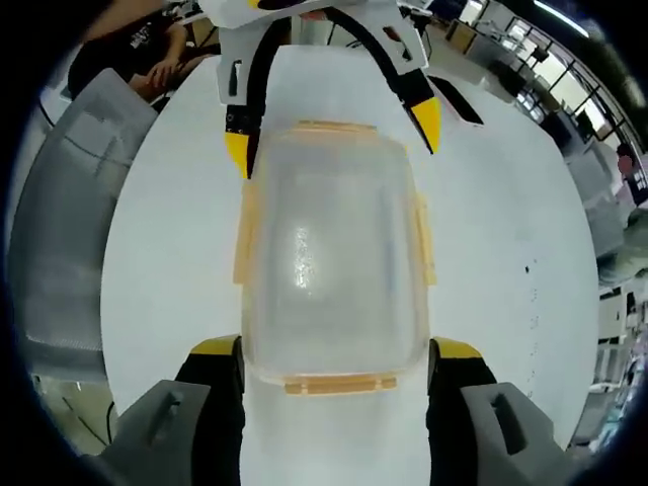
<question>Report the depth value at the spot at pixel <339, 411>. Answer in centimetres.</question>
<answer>15.4 cm</answer>
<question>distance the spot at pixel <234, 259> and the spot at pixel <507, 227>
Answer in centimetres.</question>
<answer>34.8 cm</answer>
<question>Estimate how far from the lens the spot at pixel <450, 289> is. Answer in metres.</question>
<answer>0.197 m</answer>
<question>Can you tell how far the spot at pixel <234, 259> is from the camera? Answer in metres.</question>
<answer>0.182 m</answer>
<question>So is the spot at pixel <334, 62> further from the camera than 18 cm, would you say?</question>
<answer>yes</answer>
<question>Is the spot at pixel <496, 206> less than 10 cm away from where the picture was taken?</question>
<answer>no</answer>
